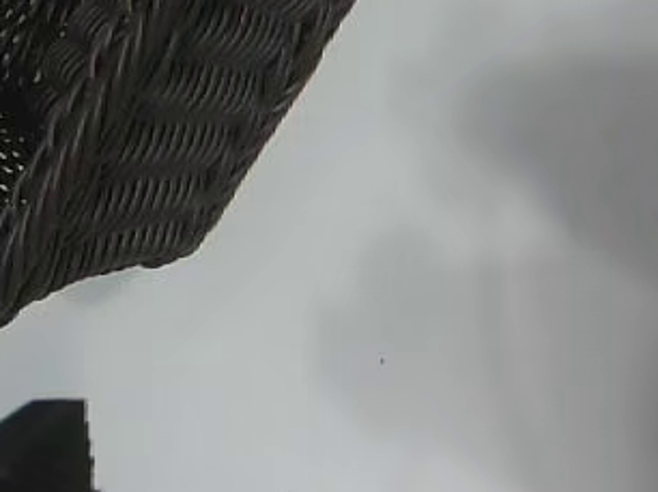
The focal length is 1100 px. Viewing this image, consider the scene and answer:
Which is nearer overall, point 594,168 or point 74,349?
point 594,168

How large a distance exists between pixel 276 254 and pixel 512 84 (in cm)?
10.1

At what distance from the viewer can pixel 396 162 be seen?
354mm

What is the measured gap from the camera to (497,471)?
31.2 centimetres

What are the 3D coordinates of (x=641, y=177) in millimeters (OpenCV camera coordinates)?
(87, -19, 301)

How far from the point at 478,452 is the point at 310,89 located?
14.1 centimetres

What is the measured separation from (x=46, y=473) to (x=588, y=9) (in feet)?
0.829

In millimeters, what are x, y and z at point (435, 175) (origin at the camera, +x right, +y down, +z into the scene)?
(33, -22, 344)

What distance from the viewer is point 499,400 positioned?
1.034 ft

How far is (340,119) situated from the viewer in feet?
1.223

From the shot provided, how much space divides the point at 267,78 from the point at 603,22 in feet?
0.357

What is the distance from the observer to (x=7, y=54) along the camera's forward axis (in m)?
0.440

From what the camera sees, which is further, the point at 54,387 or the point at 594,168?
the point at 54,387

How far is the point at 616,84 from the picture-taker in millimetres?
312

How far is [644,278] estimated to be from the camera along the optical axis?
29.5cm

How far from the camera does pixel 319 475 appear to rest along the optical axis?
1.146ft

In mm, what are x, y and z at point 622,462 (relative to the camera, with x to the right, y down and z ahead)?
(78, 58, 290)

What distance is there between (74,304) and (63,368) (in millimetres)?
24

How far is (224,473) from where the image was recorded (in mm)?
373

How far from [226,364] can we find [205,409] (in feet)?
0.056
